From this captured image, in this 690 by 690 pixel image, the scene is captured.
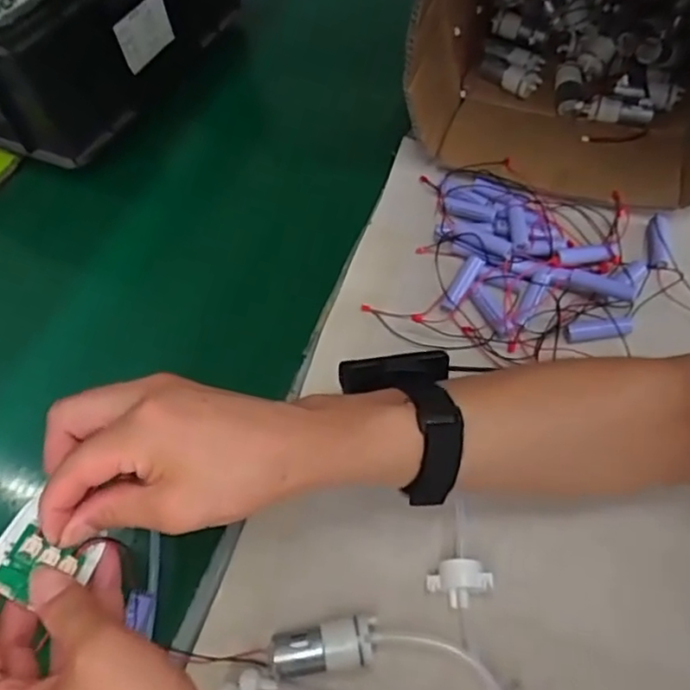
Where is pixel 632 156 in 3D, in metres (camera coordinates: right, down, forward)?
(0.273, -0.180, 0.589)

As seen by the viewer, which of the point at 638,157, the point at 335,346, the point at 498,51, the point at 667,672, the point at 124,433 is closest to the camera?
the point at 124,433

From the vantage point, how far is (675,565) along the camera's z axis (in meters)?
0.410

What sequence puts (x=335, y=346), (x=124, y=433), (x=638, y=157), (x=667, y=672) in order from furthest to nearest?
(x=638, y=157) → (x=335, y=346) → (x=667, y=672) → (x=124, y=433)

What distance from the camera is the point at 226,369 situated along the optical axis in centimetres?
64.6

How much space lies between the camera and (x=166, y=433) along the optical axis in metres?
0.301

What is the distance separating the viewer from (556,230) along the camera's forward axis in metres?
0.544

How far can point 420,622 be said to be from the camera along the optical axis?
405 millimetres

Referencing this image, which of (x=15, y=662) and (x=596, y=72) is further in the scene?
(x=596, y=72)

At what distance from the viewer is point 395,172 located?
600mm

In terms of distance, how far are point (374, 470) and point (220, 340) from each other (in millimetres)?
328

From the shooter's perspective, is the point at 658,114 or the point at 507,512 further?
the point at 658,114

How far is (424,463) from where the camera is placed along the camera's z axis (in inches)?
14.00

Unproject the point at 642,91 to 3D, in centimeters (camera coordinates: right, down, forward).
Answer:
(29.1, -24.9, 60.2)

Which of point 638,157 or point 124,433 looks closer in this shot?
point 124,433

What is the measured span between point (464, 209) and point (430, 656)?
0.353 m

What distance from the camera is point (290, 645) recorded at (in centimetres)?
38.4

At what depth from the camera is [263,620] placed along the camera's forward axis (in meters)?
0.403

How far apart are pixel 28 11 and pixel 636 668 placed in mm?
664

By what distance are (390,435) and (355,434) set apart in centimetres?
1.9

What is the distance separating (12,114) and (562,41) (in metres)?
0.586

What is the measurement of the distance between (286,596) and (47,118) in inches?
20.17

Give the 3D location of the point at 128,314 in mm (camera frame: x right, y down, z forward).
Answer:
(-217, -32, 624)
